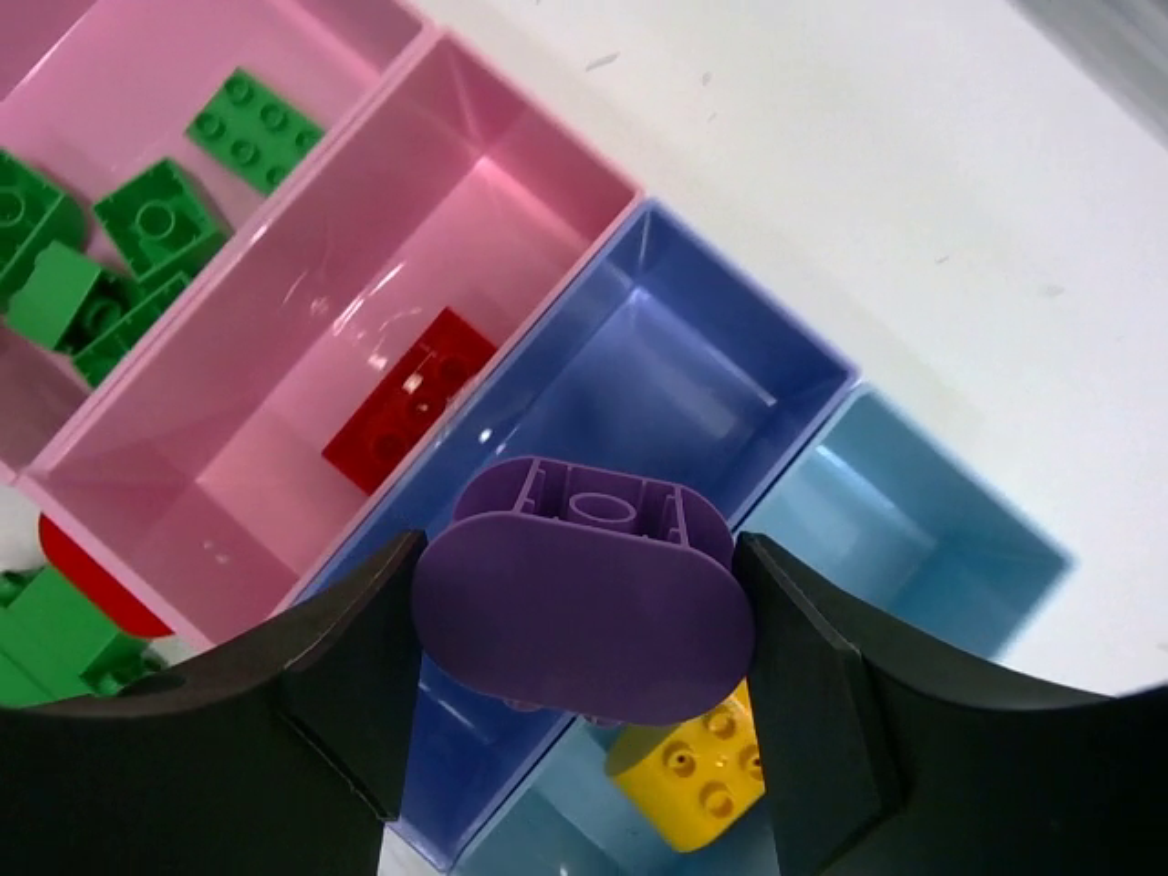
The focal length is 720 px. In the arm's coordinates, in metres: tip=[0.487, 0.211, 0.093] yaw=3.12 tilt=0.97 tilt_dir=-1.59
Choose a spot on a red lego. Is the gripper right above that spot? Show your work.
Red lego: at (407, 402)
Spot straight below the gripper: (583, 551)
Gap right in the image ~ -0.059 m
Gap up in the image ~ 0.046 m
Image right, in the arm's axes = (cos(yaw), sin(yaw)) = (cos(3.12), sin(3.12)) = (-1.000, 0.022)
Image up, in the arm's axes = (-sin(yaw), cos(yaw)) = (-0.022, -1.000)
Move = gap right * image right + gap up * image up = -0.059 * (-1.000, 0.022) + 0.046 * (-0.022, -1.000) = (0.058, -0.047) m
New position = tip + move = (0.487, 0.211) + (0.058, -0.047) = (0.545, 0.164) m
Distance to move = sqrt(0.058**2 + (-0.047)**2) = 0.075 m
Lined up (within 0.02 m)? 0.075 >= 0.02, so no
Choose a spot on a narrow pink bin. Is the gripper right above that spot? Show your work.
Narrow pink bin: at (451, 199)
Spot straight below the gripper: (583, 551)
Gap right in the image ~ -0.050 m
Gap up in the image ~ 0.124 m
Image right, in the arm's axes = (cos(yaw), sin(yaw)) = (cos(3.12), sin(3.12)) = (-1.000, 0.022)
Image up, in the arm's axes = (-sin(yaw), cos(yaw)) = (-0.022, -1.000)
Move = gap right * image right + gap up * image up = -0.050 * (-1.000, 0.022) + 0.124 * (-0.022, -1.000) = (0.047, -0.125) m
New position = tip + move = (0.487, 0.211) + (0.047, -0.125) = (0.534, 0.086) m
Distance to move = sqrt(0.047**2 + (-0.125)**2) = 0.134 m
Lined up (within 0.02 m)? 0.134 >= 0.02, so no
